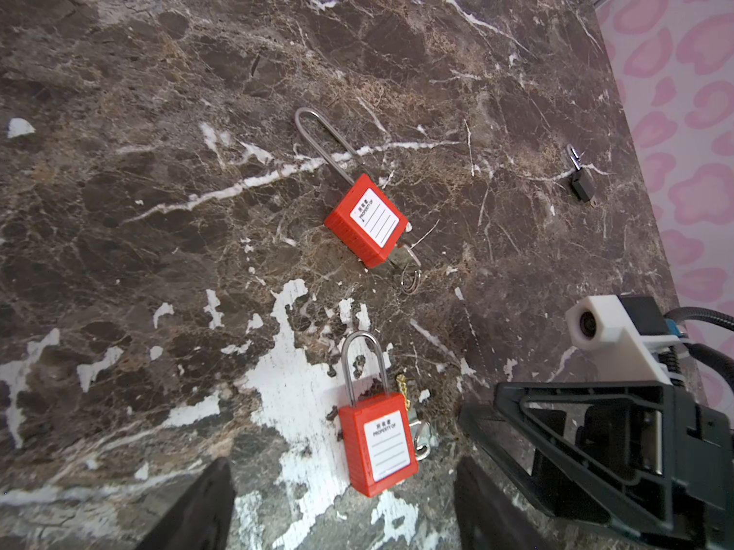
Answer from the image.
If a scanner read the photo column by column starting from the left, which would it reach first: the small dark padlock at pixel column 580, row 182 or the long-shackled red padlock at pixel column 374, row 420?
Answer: the long-shackled red padlock
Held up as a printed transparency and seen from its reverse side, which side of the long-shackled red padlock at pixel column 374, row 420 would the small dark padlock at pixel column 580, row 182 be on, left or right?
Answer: left
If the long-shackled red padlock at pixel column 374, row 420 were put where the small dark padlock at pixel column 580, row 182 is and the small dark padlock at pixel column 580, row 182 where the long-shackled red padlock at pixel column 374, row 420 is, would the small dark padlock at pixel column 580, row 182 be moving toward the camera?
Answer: yes
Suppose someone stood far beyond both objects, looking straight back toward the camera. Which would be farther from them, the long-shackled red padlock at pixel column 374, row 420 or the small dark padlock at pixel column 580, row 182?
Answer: the long-shackled red padlock
